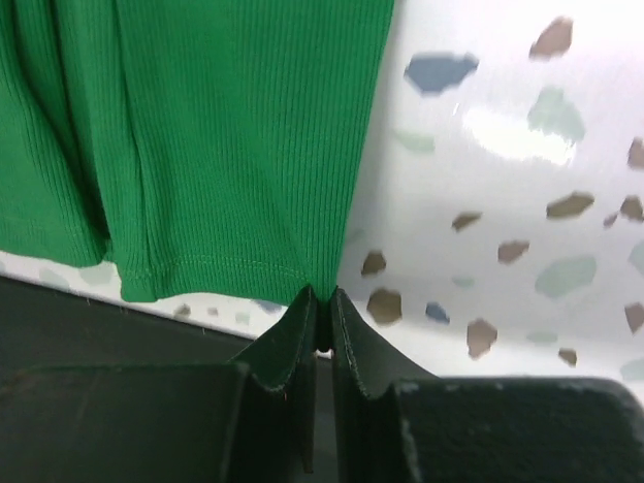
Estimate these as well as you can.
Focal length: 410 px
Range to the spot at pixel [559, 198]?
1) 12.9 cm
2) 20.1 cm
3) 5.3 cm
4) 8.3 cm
1
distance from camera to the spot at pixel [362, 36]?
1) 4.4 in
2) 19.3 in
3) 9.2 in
1
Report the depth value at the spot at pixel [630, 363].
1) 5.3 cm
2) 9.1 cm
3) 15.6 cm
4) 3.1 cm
3
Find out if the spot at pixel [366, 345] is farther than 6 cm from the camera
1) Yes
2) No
1
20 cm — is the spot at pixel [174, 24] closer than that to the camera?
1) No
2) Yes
2
